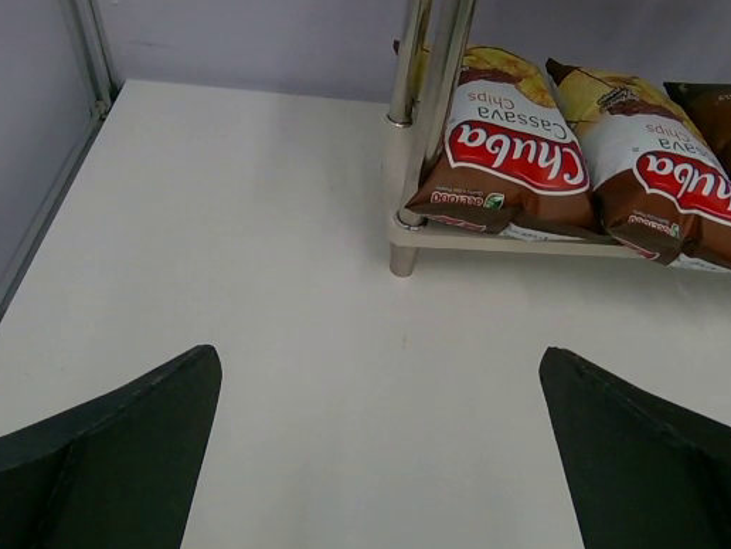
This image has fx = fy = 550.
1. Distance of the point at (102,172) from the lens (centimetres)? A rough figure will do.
59 cm
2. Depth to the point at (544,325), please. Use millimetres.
514 mm
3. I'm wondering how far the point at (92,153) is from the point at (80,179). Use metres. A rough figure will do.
0.04 m
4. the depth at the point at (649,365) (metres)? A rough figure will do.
0.49 m
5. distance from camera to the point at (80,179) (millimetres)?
585 mm
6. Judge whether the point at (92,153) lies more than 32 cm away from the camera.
yes
